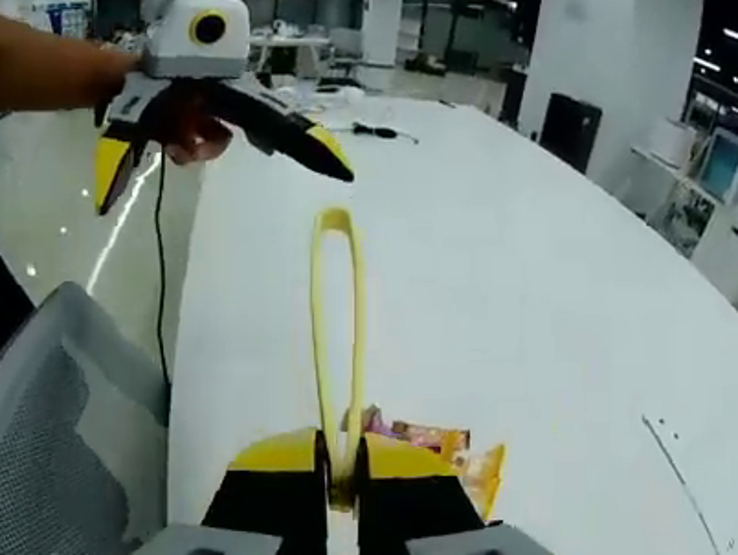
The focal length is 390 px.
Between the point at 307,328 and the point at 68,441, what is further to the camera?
the point at 307,328

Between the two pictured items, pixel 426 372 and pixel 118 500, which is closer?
pixel 118 500

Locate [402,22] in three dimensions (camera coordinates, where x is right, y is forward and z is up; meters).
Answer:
(0.607, 5.266, 4.077)

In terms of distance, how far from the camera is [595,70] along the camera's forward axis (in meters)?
2.158

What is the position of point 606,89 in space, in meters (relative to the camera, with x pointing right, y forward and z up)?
(1.696, 2.115, 1.291)

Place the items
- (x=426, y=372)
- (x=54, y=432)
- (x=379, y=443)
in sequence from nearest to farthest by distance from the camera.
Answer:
(x=379, y=443)
(x=54, y=432)
(x=426, y=372)

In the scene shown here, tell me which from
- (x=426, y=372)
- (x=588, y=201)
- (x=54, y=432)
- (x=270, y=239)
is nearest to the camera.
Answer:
(x=54, y=432)

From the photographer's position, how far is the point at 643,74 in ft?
6.436

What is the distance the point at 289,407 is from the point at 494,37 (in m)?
6.216

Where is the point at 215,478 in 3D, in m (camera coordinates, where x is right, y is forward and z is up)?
(-0.140, 0.308, -0.190)

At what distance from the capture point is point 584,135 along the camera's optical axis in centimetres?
227.1

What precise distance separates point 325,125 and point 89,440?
1074mm

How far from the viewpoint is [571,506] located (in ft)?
1.038

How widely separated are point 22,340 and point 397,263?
0.521m

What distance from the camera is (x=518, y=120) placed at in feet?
10.069

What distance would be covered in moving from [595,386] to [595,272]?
317 millimetres

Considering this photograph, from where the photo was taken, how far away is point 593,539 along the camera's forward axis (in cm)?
28.3

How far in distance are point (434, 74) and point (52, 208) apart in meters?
5.404

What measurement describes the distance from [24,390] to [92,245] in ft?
7.205

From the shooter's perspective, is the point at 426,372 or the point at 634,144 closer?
the point at 426,372

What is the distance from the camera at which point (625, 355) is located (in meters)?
0.508

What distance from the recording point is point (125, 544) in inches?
9.07

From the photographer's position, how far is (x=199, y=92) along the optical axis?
0.253 meters
